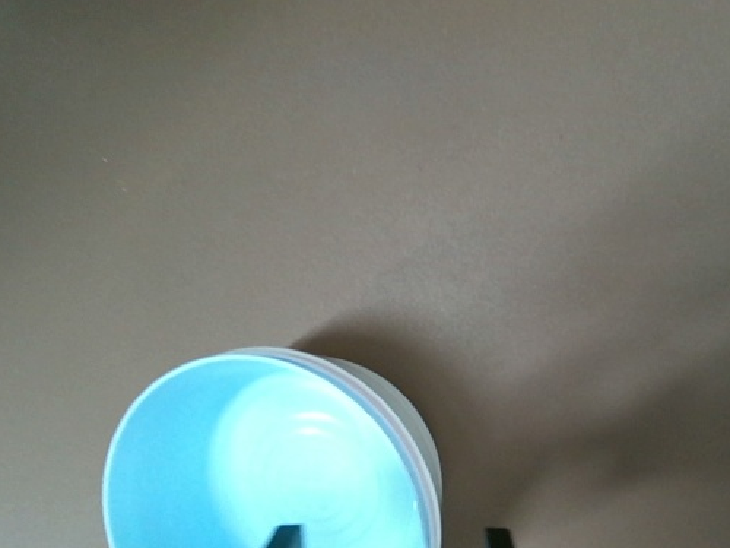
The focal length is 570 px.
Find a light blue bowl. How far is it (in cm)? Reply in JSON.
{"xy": [246, 443], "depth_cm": 23.1}
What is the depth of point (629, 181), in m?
0.20
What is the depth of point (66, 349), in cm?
27.0
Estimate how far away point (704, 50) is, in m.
0.18
